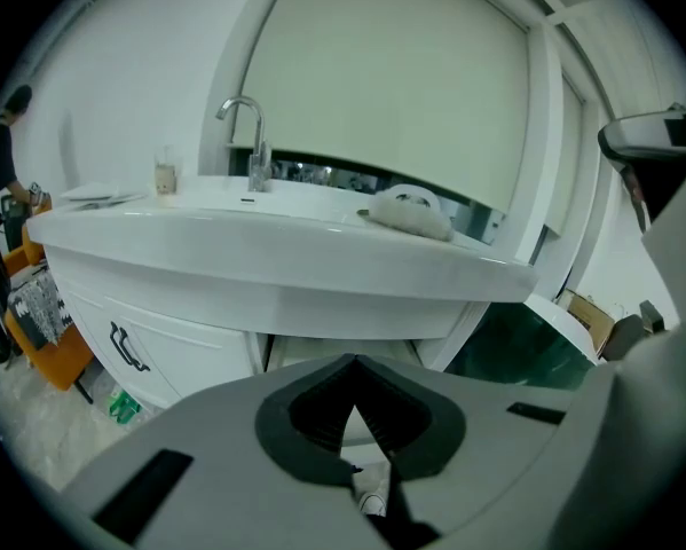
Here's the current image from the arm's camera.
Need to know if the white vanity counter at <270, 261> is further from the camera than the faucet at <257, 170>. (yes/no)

no

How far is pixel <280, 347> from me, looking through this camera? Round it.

approx. 27 centimeters

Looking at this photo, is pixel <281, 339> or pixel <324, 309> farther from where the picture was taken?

pixel <281, 339>

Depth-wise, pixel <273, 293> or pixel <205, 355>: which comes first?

pixel <273, 293>

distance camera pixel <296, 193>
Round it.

approx. 46 centimeters

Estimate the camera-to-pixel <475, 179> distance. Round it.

approx. 66 centimeters

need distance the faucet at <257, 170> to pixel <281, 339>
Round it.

approx. 42 centimeters

